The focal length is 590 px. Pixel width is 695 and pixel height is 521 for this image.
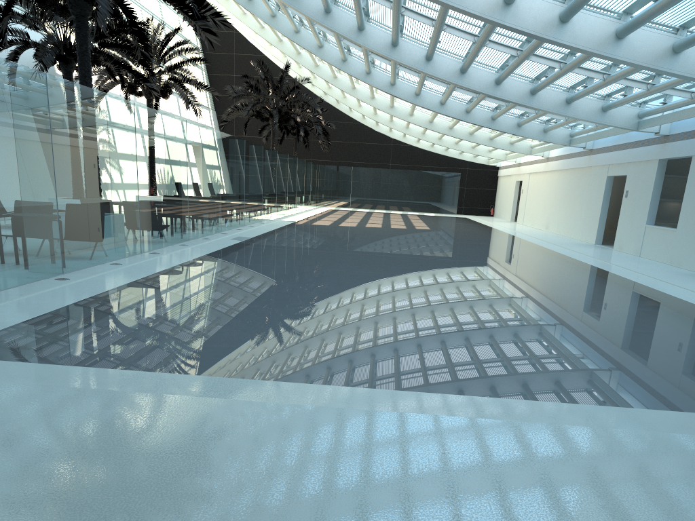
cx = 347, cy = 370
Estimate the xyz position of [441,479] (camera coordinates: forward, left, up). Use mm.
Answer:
(3146, -500, -578)

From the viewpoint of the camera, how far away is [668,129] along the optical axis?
1547 cm

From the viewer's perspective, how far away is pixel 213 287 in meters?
8.46

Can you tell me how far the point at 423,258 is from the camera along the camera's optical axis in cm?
1373

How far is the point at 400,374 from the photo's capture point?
16.5ft

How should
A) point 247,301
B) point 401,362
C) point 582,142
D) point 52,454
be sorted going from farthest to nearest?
point 582,142 → point 247,301 → point 401,362 → point 52,454

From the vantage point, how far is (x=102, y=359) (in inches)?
195

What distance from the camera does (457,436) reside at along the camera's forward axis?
371cm

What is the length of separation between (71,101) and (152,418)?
6849mm

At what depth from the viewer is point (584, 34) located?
9.71 metres

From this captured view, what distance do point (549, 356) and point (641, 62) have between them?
272 inches

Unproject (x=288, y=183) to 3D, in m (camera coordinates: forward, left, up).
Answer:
(27.38, 2.72, 8.66)

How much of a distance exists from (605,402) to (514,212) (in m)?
32.1

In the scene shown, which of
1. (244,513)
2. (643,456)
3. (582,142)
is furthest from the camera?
(582,142)

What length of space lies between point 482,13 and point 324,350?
7.40 m

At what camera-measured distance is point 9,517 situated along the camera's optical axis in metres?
2.58

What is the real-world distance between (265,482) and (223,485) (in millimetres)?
206

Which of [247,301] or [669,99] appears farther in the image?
[669,99]

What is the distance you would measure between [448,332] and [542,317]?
6.04 feet

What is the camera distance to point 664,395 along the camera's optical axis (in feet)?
16.1

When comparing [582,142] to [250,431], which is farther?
[582,142]

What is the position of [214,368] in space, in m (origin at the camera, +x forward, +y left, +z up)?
(4.89, 1.10, 0.02)

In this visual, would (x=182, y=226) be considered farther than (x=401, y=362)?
Yes
